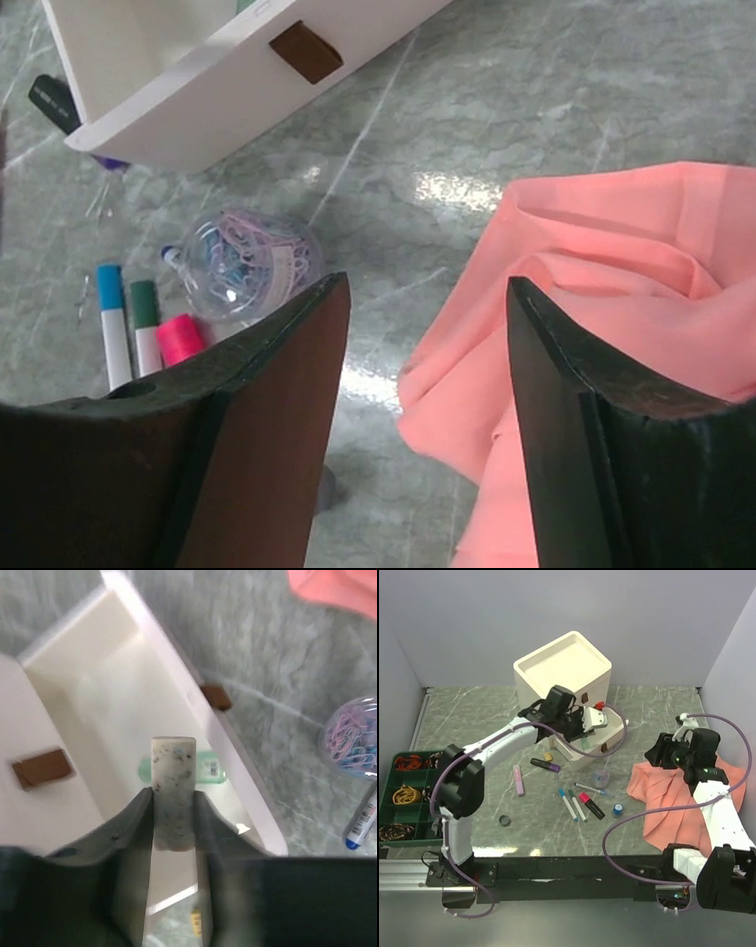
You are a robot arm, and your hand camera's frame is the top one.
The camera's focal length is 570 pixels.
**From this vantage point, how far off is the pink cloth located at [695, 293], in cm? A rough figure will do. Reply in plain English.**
About 25cm.

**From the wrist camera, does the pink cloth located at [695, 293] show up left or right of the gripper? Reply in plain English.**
For the pink cloth located at [695, 293], it's right.

